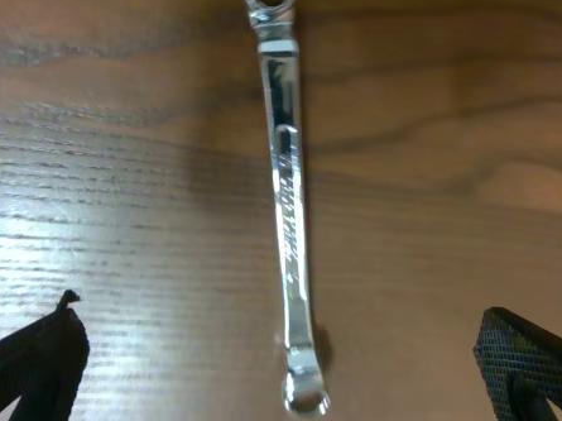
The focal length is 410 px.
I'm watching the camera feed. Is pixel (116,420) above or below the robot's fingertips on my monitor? below
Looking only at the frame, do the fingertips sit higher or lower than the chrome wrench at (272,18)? lower
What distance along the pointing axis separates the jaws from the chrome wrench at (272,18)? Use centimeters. 6.6
